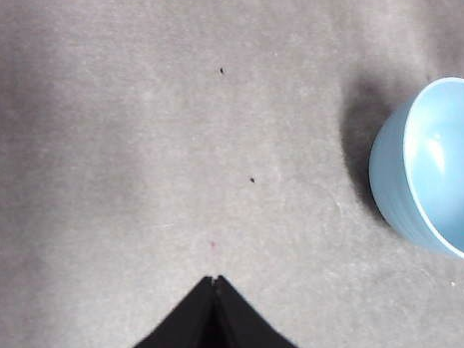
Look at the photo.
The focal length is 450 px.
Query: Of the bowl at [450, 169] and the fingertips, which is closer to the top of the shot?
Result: The bowl at [450, 169]
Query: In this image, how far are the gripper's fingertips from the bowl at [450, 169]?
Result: About 28.7 centimeters
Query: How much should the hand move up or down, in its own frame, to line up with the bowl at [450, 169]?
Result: Down by 2.8 centimeters
